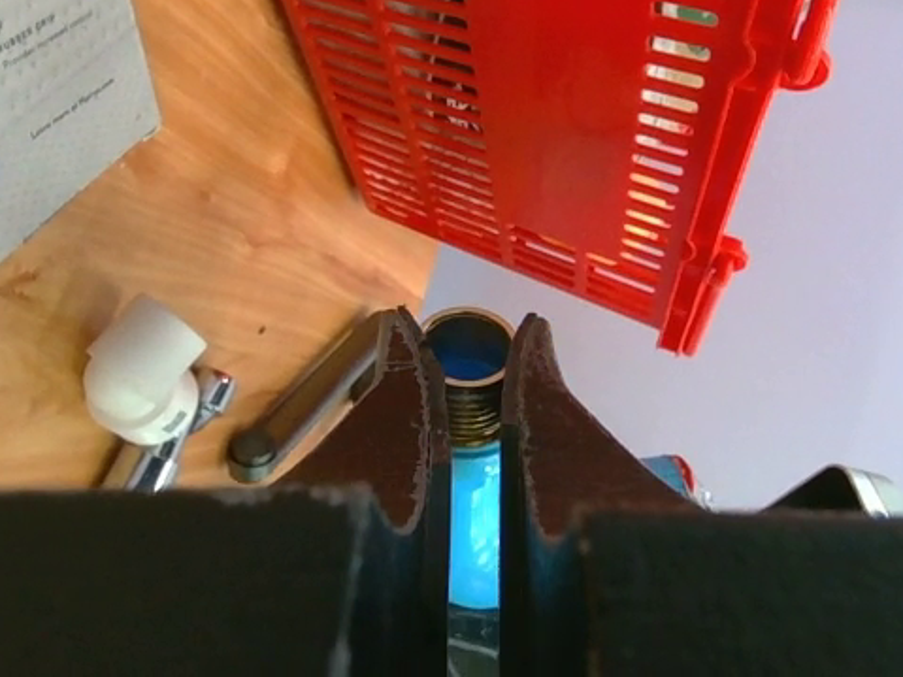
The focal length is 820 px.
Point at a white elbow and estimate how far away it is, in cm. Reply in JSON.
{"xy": [144, 368], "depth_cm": 31.0}
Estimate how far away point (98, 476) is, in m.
0.358
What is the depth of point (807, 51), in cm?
25.8
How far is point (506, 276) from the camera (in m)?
0.827
